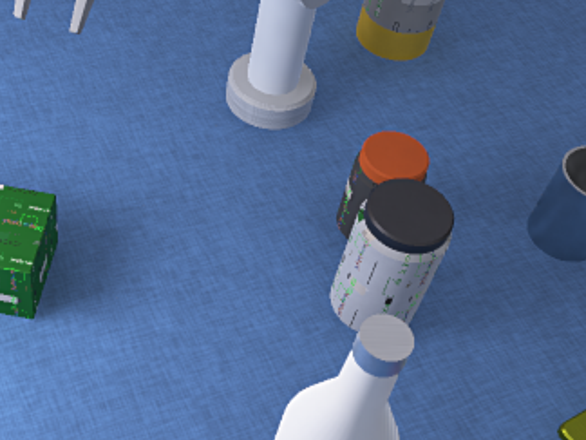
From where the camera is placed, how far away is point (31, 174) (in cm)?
93.6

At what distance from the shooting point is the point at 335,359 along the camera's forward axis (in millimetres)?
861

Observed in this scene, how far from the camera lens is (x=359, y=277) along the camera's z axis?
83.1 centimetres

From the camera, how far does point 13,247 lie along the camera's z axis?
789 mm

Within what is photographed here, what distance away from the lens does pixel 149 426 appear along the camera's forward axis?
78.4 cm

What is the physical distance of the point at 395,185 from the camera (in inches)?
32.18

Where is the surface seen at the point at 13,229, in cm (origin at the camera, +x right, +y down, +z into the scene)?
(-24.2, 0.7, 80.1)

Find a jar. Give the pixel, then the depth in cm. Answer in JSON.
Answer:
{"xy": [391, 252], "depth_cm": 79.2}

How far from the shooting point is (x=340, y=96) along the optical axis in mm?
1086

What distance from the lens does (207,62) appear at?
3.563ft
